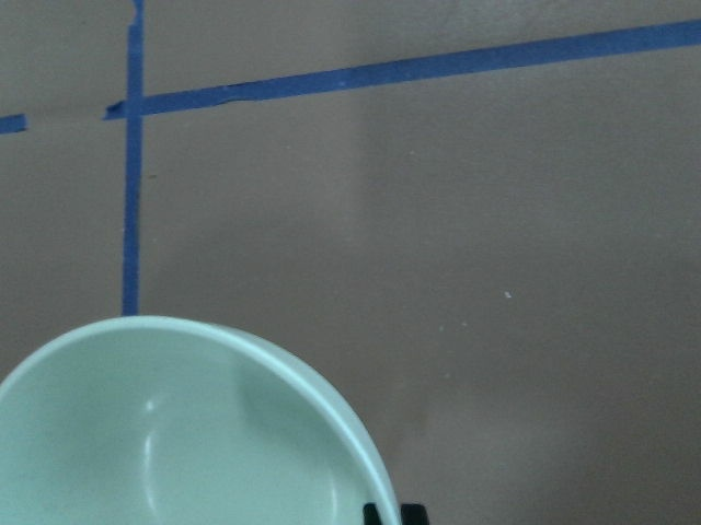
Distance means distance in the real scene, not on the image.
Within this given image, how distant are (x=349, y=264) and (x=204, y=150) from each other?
94 mm

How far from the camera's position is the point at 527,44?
8.31 inches

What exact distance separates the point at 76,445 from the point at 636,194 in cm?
23.3

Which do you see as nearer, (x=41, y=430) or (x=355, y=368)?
(x=41, y=430)

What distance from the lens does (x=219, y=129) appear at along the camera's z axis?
247 mm

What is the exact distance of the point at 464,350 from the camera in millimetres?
208

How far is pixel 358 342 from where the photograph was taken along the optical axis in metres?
0.22

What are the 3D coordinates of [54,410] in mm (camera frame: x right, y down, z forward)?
(-106, 53, 180)

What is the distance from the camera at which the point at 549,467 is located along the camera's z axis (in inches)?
7.73

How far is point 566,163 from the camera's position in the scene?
0.20 meters

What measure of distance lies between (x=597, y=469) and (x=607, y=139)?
0.13 metres

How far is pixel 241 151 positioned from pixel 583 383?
180 millimetres

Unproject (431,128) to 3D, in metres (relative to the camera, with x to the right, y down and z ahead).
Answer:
(0.034, -0.057, 0.219)

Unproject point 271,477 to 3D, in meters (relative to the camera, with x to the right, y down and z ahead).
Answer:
(-0.031, 0.083, 0.193)

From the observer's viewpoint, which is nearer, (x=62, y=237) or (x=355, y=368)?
(x=355, y=368)

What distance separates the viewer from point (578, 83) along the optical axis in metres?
0.20

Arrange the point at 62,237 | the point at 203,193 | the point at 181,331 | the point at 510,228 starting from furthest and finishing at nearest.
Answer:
1. the point at 62,237
2. the point at 203,193
3. the point at 510,228
4. the point at 181,331

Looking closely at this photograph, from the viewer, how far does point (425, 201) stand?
218 mm

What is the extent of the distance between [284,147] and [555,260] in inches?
5.10

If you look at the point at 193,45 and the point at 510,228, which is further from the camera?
the point at 193,45

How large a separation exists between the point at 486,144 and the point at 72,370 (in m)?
0.18

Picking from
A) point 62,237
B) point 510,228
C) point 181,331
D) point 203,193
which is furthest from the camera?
point 62,237

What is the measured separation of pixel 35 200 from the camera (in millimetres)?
276
